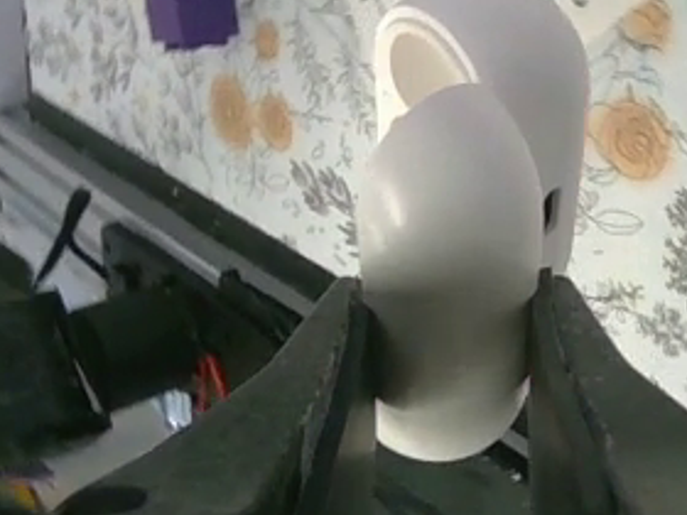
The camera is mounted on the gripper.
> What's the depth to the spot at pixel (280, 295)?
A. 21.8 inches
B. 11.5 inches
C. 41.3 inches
A.
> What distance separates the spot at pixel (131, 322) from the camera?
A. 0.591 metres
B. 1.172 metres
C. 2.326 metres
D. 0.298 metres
A.
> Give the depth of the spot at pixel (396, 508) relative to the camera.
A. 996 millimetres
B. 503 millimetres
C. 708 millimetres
B.
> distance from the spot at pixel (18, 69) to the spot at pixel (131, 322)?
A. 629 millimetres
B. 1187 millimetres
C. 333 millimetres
C.
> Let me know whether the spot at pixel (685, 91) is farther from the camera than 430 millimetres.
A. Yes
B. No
B.
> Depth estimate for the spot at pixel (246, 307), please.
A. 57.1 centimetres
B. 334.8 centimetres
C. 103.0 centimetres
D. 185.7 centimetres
A.
